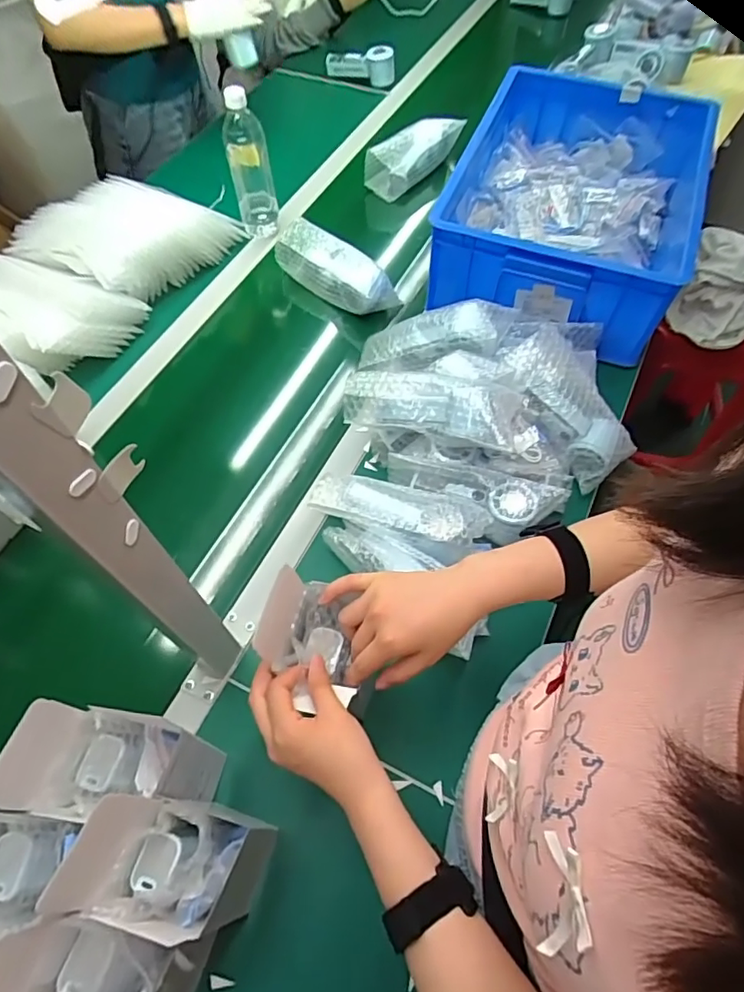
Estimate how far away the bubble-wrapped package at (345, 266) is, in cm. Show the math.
Endpoints: (278, 236), (395, 308)
Real span ≈ 22.2 cm
Span in pixels = √((395 - 278)² + (308 - 236)²) = 137 px
Focal length ≈ 560 px
Distance from the camera = focal length · real span / span in pixels = 560 · 22.2 / 137 = 90.7 cm
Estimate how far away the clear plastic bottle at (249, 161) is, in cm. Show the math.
Endpoints: (231, 84), (265, 237)
Real span ≈ 26.0 cm
Span in pixels = √((265 - 231)² + (237 - 84)²) = 157 px
Distance from the camera = focal length · real span / span in pixels = 560 · 26.0 / 157 = 92.7 cm
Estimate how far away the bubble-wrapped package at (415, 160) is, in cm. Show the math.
Endpoints: (370, 191), (463, 119)
Real span ≈ 22.1 cm
Span in pixels = √((463 - 370)² + (191 - 119)²) = 118 px
Distance from the camera = focal length · real span / span in pixels = 560 · 22.1 / 118 = 104.9 cm
